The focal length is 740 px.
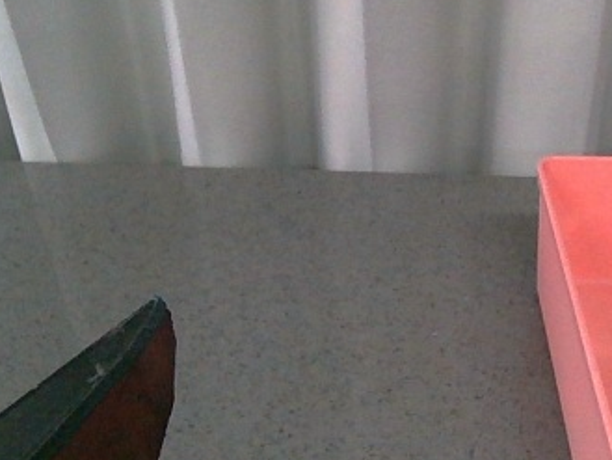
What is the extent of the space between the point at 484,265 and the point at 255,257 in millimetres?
186

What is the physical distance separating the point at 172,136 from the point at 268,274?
0.238 meters

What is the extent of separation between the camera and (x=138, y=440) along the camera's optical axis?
9.4 centimetres

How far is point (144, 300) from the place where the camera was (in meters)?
0.587

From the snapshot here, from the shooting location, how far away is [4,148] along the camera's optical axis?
803 mm

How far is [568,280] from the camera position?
0.404m

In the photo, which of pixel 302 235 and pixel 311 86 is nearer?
pixel 302 235

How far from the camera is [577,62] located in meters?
0.622

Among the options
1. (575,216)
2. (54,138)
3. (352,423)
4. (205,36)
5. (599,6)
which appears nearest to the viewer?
(352,423)

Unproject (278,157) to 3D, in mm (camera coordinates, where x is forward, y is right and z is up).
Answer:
(766, -27, 75)

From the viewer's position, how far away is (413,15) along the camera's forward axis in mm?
630

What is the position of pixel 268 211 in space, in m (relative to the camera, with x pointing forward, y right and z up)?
(0.681, -0.032, 0.018)

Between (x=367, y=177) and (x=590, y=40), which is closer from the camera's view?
(x=590, y=40)

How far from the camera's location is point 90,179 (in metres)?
0.752

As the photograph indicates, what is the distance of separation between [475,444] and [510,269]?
0.580ft

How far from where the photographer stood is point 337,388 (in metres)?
0.495

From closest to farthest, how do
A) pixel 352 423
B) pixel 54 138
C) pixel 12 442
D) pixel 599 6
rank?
1. pixel 12 442
2. pixel 352 423
3. pixel 599 6
4. pixel 54 138

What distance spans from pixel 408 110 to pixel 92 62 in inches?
12.07

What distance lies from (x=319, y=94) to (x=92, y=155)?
0.246 m

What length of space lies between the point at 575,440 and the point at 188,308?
29.5 cm

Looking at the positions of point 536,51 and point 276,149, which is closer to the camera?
point 536,51

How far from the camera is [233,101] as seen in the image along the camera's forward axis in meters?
0.716

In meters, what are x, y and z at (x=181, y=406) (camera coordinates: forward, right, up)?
(0.495, -0.077, -0.110)
